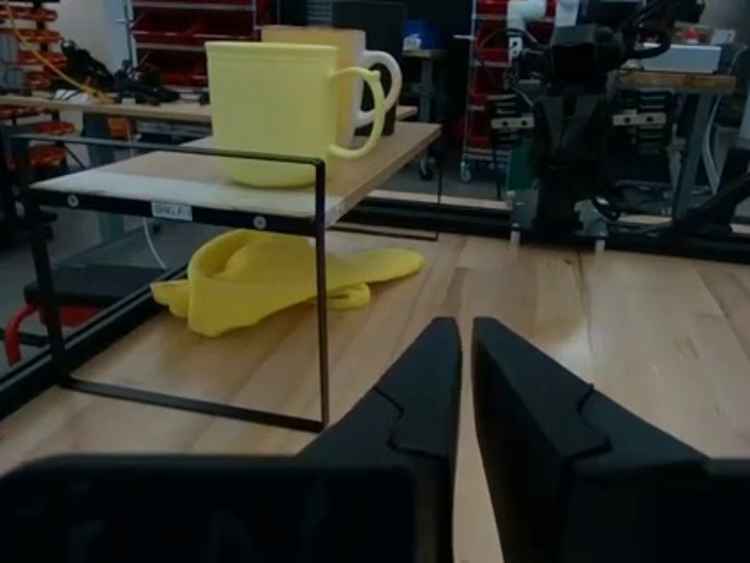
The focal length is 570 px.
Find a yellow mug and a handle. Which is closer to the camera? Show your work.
Yellow mug: pixel (274, 80), depth ~ 35.1 cm
Handle: pixel (350, 154), depth ~ 38.9 cm
Comparison: 35.1 < 38.9
Answer: yellow mug
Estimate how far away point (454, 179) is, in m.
4.469
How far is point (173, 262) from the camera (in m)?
2.787
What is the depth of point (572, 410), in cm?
6.8
